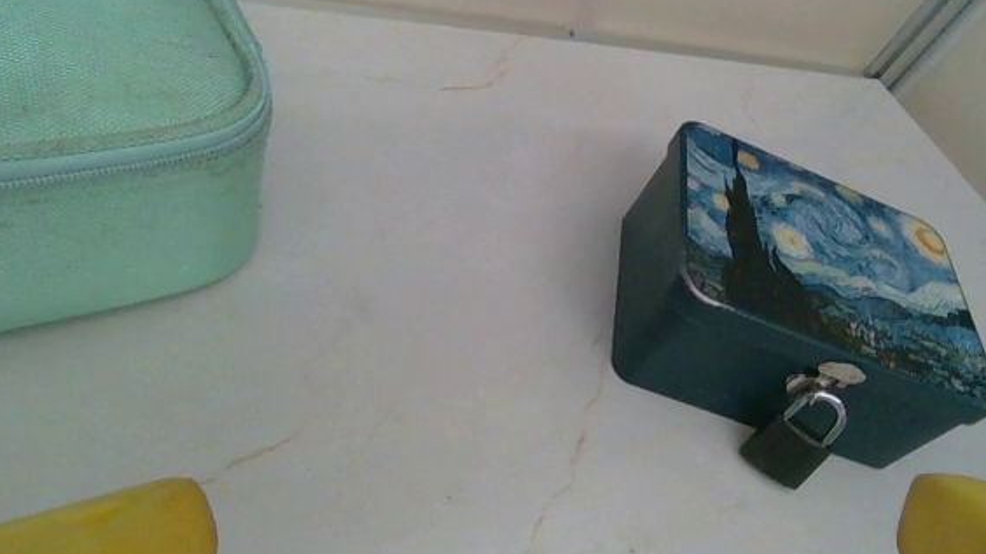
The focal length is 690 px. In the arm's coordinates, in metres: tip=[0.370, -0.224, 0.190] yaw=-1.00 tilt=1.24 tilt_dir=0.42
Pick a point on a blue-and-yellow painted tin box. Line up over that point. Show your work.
Blue-and-yellow painted tin box: at (805, 294)
Going straight down, the gripper lands: below the image
Offset right in the image ≈ 0.165 m
Offset up in the image ≈ 0.165 m
Image right, in the arm's axes = (cos(yaw), sin(yaw)) = (cos(-1.00), sin(-1.00)) = (0.540, -0.841)
Image up, in the arm's axes = (-sin(yaw), cos(yaw)) = (0.841, 0.540)
Move = offset right × image right + offset up × image up = 0.165 × (0.540, -0.841) + 0.165 × (0.841, 0.540) = (0.228, -0.050) m
Target = tip + move = (0.370, -0.224) + (0.228, -0.050) = (0.598, -0.274) m
Distance to move = √(0.228² + (-0.050)²) = 0.233 m
Lined up before the move (within 0.02 m)? 0.233 ≥ 0.02, so no
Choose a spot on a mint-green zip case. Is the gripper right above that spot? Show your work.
Mint-green zip case: at (88, 102)
Going straight down, the gripper lands: below the image
Offset right in the image ≈ -0.120 m
Offset up in the image ≈ 0.137 m
Image right, in the arm's axes = (cos(yaw), sin(yaw)) = (cos(-1.00), sin(-1.00)) = (0.540, -0.841)
Image up, in the arm's axes = (-sin(yaw), cos(yaw)) = (0.841, 0.540)
Move = offset right × image right + offset up × image up = -0.120 × (0.540, -0.841) + 0.137 × (0.841, 0.540) = (0.050, 0.175) m
Target = tip + move = (0.370, -0.224) + (0.050, 0.175) = (0.420, -0.049) m
Distance to move = √(0.050² + 0.175²) = 0.182 m
Lined up (within 0.02 m)? 0.182 ≥ 0.02, so no
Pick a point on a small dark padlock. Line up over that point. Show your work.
Small dark padlock: at (791, 443)
Going straight down, the gripper lands: below the image
Offset right in the image ≈ 0.184 m
Offset up in the image ≈ 0.121 m
Image right, in the arm's axes = (cos(yaw), sin(yaw)) = (cos(-1.00), sin(-1.00)) = (0.540, -0.841)
Image up, in the arm's axes = (-sin(yaw), cos(yaw)) = (0.841, 0.540)
Move = offset right × image right + offset up × image up = 0.184 × (0.540, -0.841) + 0.121 × (0.841, 0.540) = (0.201, -0.089) m
Target = tip + move = (0.370, -0.224) + (0.201, -0.089) = (0.571, -0.313) m
Distance to move = √(0.201² + (-0.089)²) = 0.220 m
Lined up before the move (within 0.02 m)? 0.220 ≥ 0.02, so no
